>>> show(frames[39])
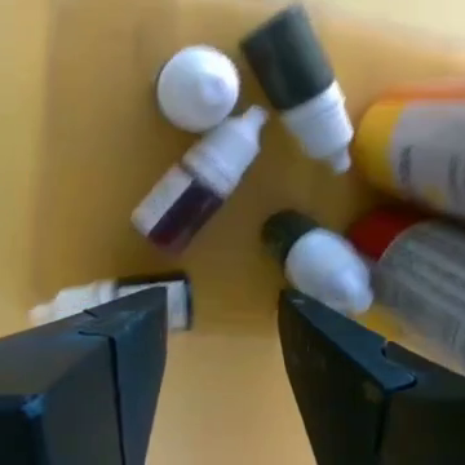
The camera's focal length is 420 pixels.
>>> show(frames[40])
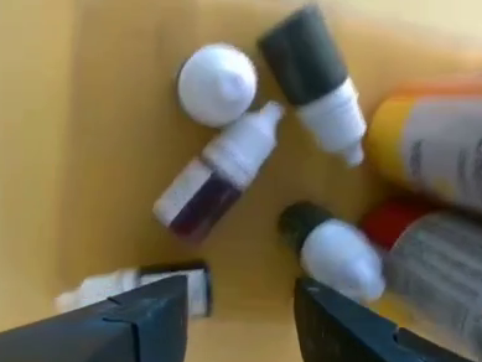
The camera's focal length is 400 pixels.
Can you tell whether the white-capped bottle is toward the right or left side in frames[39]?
Right
